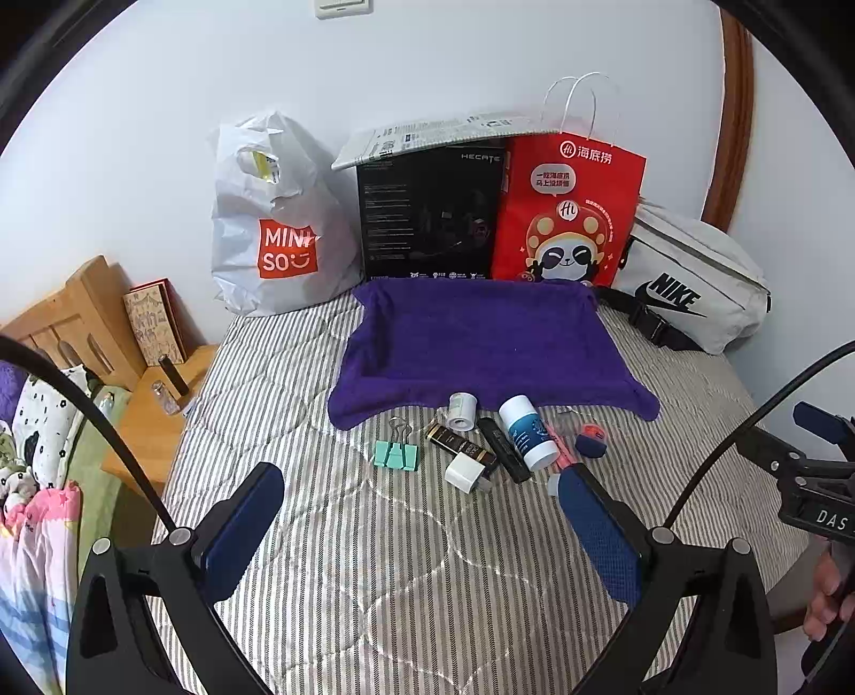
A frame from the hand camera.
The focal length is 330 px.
In reality, the white pill bottle is 4 cm wide.
Measured point to point, the purple cloth near x=428, y=339 and the Miniso bag near x=286, y=247 are 23 cm apart.
The camera is separated from the Miniso bag near x=286, y=247 by 39 cm.
The z-distance from the camera to the white pill bottle is 32 cm.
